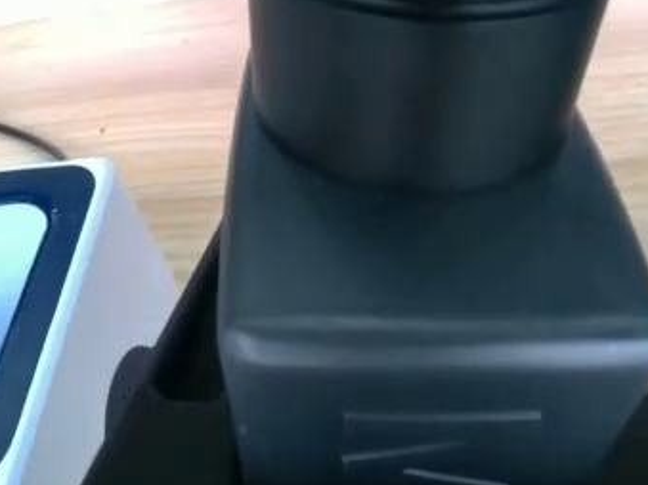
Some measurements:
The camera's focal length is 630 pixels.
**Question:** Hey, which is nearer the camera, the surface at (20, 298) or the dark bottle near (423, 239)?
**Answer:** the dark bottle near (423, 239)

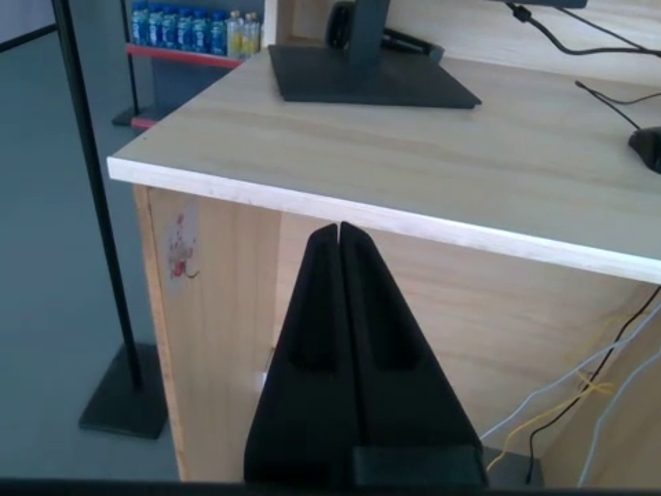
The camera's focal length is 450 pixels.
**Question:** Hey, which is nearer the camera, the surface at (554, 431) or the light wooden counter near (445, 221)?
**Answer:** the light wooden counter near (445, 221)

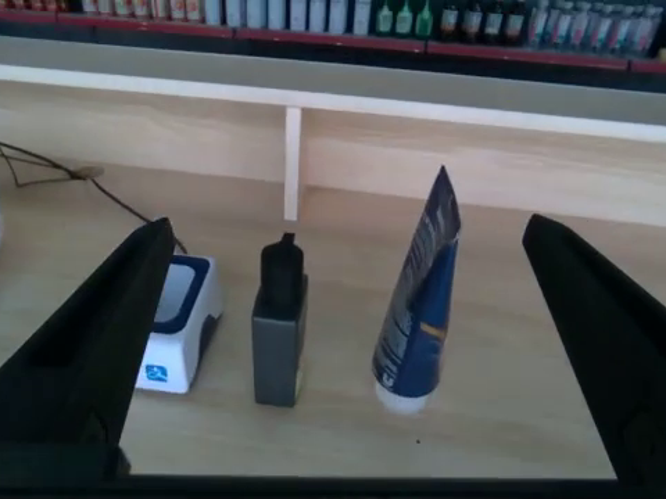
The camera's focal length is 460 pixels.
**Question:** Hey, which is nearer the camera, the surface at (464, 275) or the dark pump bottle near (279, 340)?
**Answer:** the dark pump bottle near (279, 340)

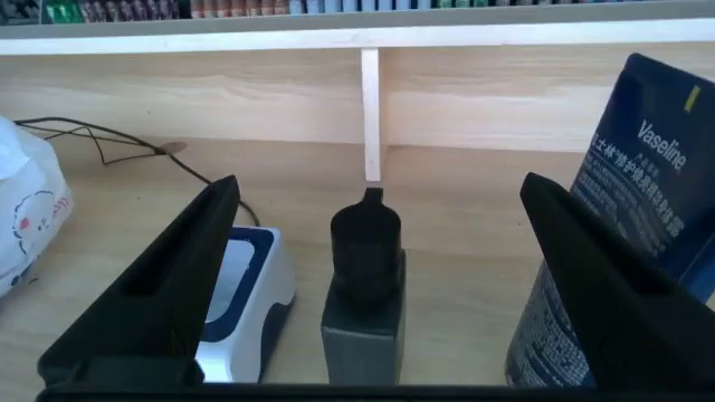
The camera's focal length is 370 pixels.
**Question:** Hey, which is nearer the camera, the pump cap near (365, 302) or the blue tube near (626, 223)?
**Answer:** the blue tube

